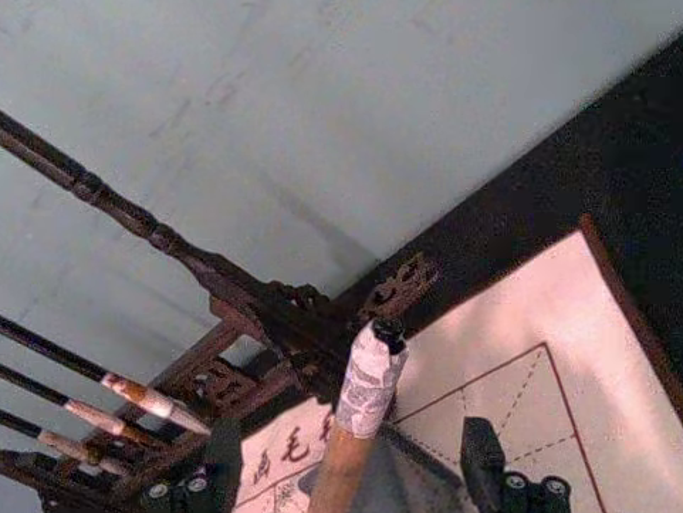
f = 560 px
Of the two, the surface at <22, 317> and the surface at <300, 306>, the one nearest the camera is the surface at <300, 306>.
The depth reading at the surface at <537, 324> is 0.282 m.
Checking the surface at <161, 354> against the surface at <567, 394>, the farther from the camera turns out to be the surface at <161, 354>.
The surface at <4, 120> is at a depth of 0.231 m.
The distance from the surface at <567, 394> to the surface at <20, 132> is 0.263 m.
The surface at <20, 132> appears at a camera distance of 0.234 m.
